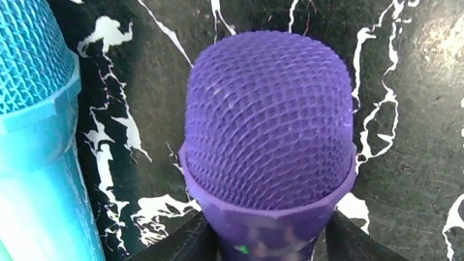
Euclidean distance, fingertips → the purple microphone?
Options: 21.1 cm | 14.3 cm | 6.5 cm | 9.7 cm
Answer: 6.5 cm
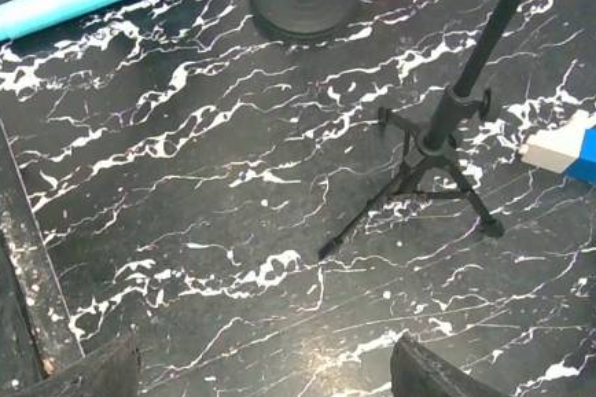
Euclidean distance, fingertips → the small blue-and-white block?
Options: 9.5 cm | 20.5 cm | 44.3 cm
Answer: 44.3 cm
